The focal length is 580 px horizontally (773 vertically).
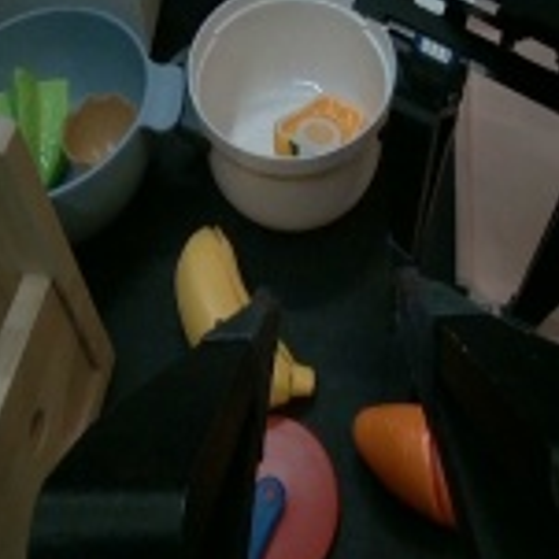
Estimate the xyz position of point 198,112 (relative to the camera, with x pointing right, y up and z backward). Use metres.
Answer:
(-0.039, 0.061, -0.279)

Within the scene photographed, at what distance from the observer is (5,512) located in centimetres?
21.3

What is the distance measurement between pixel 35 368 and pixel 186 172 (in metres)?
0.150

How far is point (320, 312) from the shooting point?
30.6 centimetres

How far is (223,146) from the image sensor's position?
273mm

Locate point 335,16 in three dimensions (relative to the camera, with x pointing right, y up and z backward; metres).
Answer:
(0.032, 0.112, -0.320)

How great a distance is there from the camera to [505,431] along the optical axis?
0.086 meters

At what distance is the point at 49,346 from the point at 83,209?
0.069 m

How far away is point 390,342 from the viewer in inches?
11.65

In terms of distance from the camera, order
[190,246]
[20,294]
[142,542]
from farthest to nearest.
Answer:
[190,246], [20,294], [142,542]

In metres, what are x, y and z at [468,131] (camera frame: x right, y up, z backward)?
(0.121, 0.071, -0.358)

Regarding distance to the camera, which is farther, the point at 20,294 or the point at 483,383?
the point at 20,294

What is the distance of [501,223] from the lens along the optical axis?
0.327 meters

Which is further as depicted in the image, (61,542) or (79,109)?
(79,109)

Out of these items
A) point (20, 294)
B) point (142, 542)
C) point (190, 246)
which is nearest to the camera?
point (142, 542)

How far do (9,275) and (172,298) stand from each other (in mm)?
86

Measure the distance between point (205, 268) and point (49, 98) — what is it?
0.392 ft

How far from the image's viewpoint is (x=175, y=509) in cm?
7.4

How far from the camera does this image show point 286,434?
0.889 feet

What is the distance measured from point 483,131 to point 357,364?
15.5 cm

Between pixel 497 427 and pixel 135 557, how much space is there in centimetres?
5.4

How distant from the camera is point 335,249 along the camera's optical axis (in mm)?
323

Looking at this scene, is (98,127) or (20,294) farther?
(98,127)
